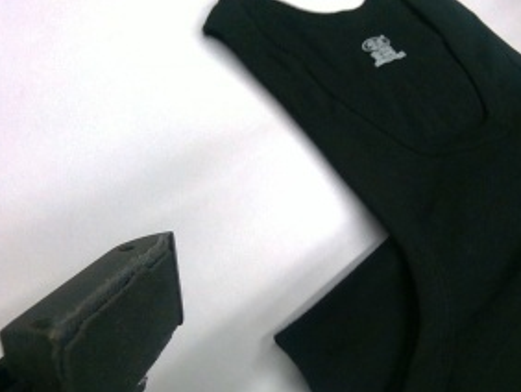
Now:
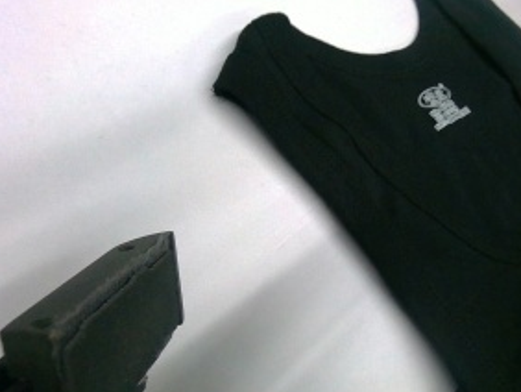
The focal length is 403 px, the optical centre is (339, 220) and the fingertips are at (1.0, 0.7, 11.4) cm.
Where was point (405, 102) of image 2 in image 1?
[351, 46]
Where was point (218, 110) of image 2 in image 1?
[206, 43]
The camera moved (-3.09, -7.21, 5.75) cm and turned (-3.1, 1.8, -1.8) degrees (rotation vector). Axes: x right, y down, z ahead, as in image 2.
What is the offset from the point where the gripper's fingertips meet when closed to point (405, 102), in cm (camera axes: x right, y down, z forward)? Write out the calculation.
In image 1: (351, 46)
Lens distortion: small
With the camera's turn undone = (351, 46) rotated by (3.1, -1.8, 1.8) degrees = (344, 20)
Parallax in y = 20 - 102 = -82 px
Pixels from centre = 20 - 220 = -200 px
Depth = (focal length * move down - pixels from centre * move ahead) / parallax = (403 * (-7.21) - (-200) * 5.75) / (-82) = (-2905.63 - (-1150)) / (-82) = -1755.63 / (-82) = 21.4 cm
Right of the camera = (x - centre x) * depth / focal length = (405 - 339) * 21.4 / 403 = 3.5 cm
Down from the camera = (y - centre y) * depth / focal length = (102 - 220) * 21.4 / 403 = -6.3 cm
Offset = (right, down, depth) - fingertips = (3.5, -6.3, 21.4) - (1.0, 0.7, 11.4) = (2.5, -7.0, 10.0) cm
Would closing now pinch that exact spot? no
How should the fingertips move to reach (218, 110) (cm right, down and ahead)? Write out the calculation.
In image 1: (206, 43)
Lens distortion: small
With the camera's turn undone = (206, 43) rotated by (3.1, -1.8, 1.8) degrees = (194, 10)
Parallax in y = 10 - 110 = -100 px
Pixels from centre = 10 - 220 = -210 px
Depth = (focal length * move down - pixels from centre * move ahead) / parallax = (403 * (-7.21) - (-210) * 5.75) / (-100) = (-2905.63 - (-1207.5)) / (-100) = -1698.13 / (-100) = 17.0 cm
Right of the camera = (x - centre x) * depth / focal length = (218 - 339) * 17.0 / 403 = -5.1 cm
Down from the camera = (y - centre y) * depth / focal length = (110 - 220) * 17.0 / 403 = -4.6 cm
Offset = (right, down, depth) - fingertips = (-5.1, -4.6, 17.0) - (1.0, 0.7, 11.4) = (-6.1, -5.3, 5.6) cm
Would closing now pinch that exact spot? no
